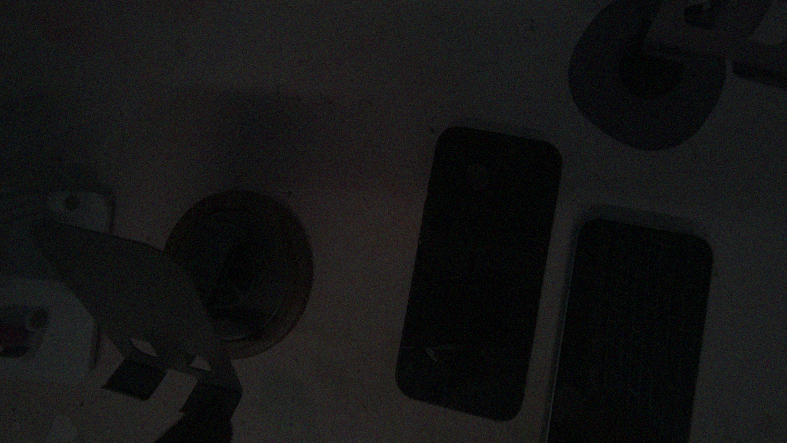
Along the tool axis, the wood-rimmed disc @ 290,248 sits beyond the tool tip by twelve centimetres.
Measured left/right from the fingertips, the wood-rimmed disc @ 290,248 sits six centimetres left.
